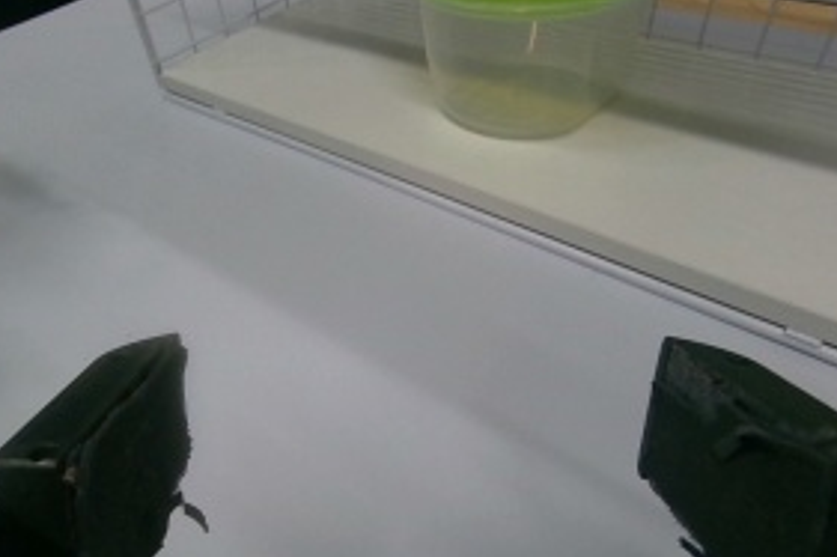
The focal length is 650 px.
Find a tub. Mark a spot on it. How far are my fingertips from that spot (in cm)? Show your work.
Where the fingertips would meet: at (401, 385), depth ≈ 11.2 cm
Tub: at (525, 61), depth ≈ 24.7 cm
Forward = object depth - fingertip depth = 24.7 - 11.2 = 13.5 cm
Right of the fingertips ≈ 5.8 cm
Down from the fingertips ≈ -11.6 cm
Straight-line distance = √(forward² + right² + down²) = √(13.5² + 5.8² + (-11.6)²) = 18.7 cm
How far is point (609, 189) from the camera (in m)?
0.246
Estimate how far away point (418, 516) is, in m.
0.176
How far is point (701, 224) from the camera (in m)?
0.226
